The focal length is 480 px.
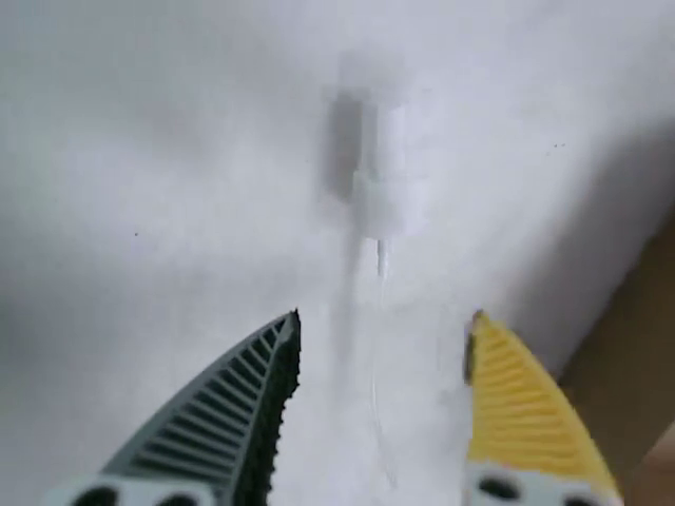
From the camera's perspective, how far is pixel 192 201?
0.169 m

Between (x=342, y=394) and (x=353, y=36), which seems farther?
(x=342, y=394)

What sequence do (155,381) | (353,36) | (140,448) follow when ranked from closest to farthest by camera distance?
(140,448)
(353,36)
(155,381)

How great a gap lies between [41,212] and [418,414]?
0.176 meters

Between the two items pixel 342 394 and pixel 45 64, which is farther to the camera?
pixel 342 394

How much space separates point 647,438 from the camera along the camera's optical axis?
0.145m

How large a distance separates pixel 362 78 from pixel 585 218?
0.096 m

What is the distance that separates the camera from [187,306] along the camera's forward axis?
18.9cm

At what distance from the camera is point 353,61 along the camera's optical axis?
148 mm

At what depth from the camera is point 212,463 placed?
87mm

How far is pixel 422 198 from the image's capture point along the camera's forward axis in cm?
16.9

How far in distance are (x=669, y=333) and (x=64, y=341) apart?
0.223 m

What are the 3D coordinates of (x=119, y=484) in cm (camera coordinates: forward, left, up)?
(7.5, 3.2, -3.7)

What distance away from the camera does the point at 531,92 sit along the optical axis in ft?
0.498

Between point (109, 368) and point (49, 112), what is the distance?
0.356ft

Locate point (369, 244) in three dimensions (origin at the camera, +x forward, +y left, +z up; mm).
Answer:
(178, -16, 1)

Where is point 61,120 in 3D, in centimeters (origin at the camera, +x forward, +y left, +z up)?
(15.5, 8.5, 4.1)

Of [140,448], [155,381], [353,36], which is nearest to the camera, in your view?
[140,448]

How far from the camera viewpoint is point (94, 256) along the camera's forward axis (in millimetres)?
179

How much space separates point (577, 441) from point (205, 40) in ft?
0.458

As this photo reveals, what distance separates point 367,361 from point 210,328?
6.7 cm

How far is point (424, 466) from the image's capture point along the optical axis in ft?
0.790

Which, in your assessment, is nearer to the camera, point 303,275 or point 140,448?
point 140,448
